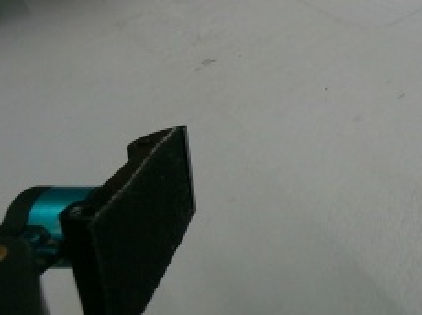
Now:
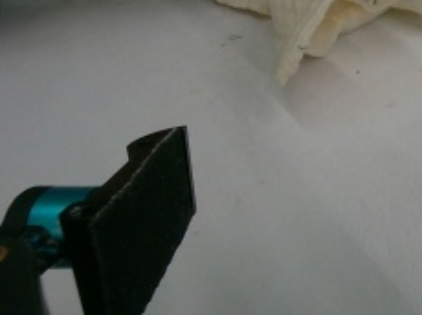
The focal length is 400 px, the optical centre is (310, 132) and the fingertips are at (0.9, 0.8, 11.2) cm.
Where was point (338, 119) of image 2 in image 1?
[308, 135]
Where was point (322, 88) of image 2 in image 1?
[292, 106]
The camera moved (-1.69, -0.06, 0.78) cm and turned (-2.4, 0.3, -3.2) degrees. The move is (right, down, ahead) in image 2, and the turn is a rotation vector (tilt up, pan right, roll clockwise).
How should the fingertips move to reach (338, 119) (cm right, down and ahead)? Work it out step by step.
Match in image 1: (308, 135)
Lens distortion: small
With the camera's turn undone = (308, 135) rotated by (2.4, -0.3, 3.2) degrees = (306, 118)
Shift in x = 306 - 338 = -32 px
Pixels from centre = 306 - 310 = -4 px
Depth = (focal length * move right - pixels from centre * move ahead) / shift = (400 * (-1.69) - (-4) * 0.78) / (-32) = (-676 - (-3.12)) / (-32) = -672.88 / (-32) = 21.0 cm
Right of the camera = (x - centre x) * depth / focal length = (338 - 310) * 21.0 / 400 = 1.5 cm
Down from the camera = (y - centre y) * depth / focal length = (119 - 132) * 21.0 / 400 = -0.7 cm
Offset = (right, down, depth) - fingertips = (1.5, -0.7, 21.0) - (0.9, 0.8, 11.2) = (0.6, -1.5, 9.8) cm
Between the fingers? no
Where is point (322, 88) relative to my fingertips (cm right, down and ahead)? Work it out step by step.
Match in image 1: (292, 106)
Lens distortion: small
With the camera's turn undone = (292, 106) rotated by (2.4, -0.3, 3.2) degrees = (292, 88)
Shift in x = 292 - 322 = -30 px
Pixels from centre = 292 - 310 = -18 px
Depth = (focal length * move right - pixels from centre * move ahead) / shift = (400 * (-1.69) - (-18) * 0.78) / (-30) = (-676 - (-14.04)) / (-30) = -661.96 / (-30) = 22.1 cm
Right of the camera = (x - centre x) * depth / focal length = (322 - 310) * 22.1 / 400 = 0.7 cm
Down from the camera = (y - centre y) * depth / focal length = (88 - 132) * 22.1 / 400 = -2.4 cm
Offset = (right, down, depth) - fingertips = (0.7, -2.4, 22.1) - (0.9, 0.8, 11.2) = (-0.2, -3.2, 10.9) cm
Between the fingers? no
